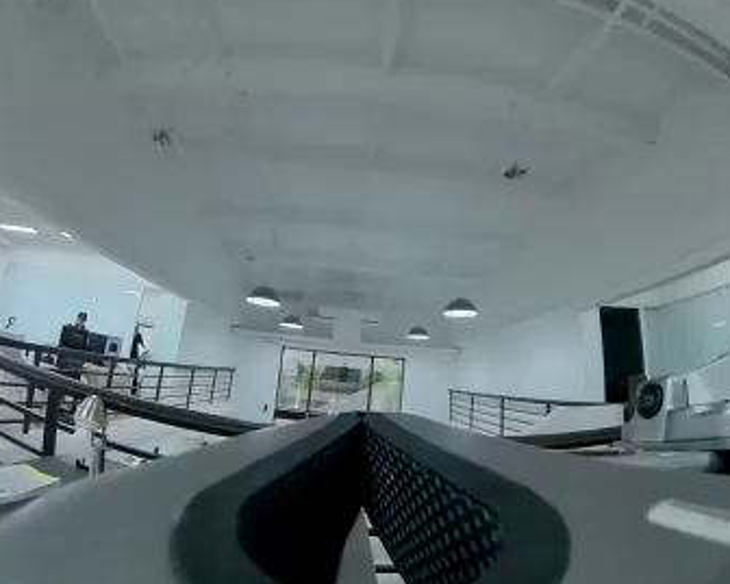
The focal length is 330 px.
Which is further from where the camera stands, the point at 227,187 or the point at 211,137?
the point at 227,187

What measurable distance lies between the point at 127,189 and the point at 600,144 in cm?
519.2

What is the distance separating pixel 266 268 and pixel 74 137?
4.749m

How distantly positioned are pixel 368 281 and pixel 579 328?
157.31 inches

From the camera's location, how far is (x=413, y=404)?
25.020ft

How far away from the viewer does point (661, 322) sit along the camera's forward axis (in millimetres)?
4000

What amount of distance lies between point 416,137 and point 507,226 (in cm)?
232.0

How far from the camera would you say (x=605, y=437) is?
51.12 inches

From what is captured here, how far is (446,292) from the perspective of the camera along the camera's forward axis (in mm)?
7276

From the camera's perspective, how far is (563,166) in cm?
324.8

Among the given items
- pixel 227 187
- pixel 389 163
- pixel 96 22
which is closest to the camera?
pixel 96 22

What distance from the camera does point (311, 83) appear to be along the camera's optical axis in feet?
8.153

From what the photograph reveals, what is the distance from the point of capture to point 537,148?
3038mm

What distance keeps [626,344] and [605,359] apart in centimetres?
50.2

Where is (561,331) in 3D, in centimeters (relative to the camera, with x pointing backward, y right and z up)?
(-467.8, 303.3, -65.5)

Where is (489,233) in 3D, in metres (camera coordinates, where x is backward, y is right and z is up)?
(-4.868, 1.950, 0.891)

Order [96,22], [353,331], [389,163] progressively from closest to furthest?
[96,22] → [389,163] → [353,331]

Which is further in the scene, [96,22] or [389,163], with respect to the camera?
[389,163]

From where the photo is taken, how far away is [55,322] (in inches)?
174.97

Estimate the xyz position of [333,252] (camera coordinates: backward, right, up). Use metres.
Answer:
(-5.950, -0.579, 0.715)

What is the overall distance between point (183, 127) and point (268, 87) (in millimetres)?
1261

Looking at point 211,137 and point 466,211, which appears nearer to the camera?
point 211,137

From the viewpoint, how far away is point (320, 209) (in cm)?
469.4
